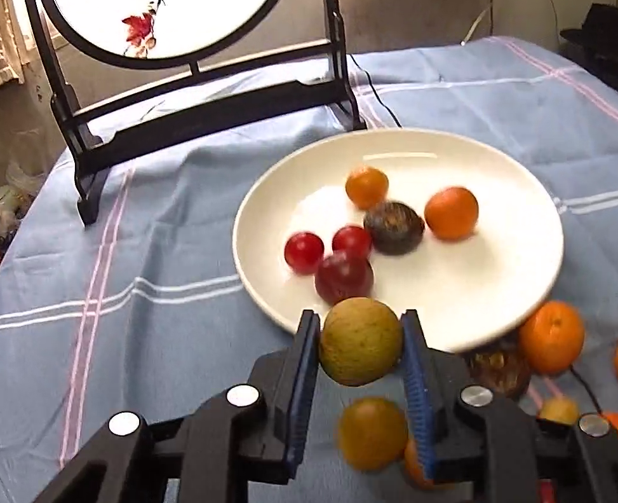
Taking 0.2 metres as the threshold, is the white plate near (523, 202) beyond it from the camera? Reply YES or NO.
YES

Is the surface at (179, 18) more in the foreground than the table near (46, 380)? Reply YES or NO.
NO

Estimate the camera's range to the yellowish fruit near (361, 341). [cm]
11 centimetres

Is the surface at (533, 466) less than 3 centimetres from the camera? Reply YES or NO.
NO

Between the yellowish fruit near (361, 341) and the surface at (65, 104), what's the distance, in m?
0.46 metres

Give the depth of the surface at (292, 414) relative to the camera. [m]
0.07 metres

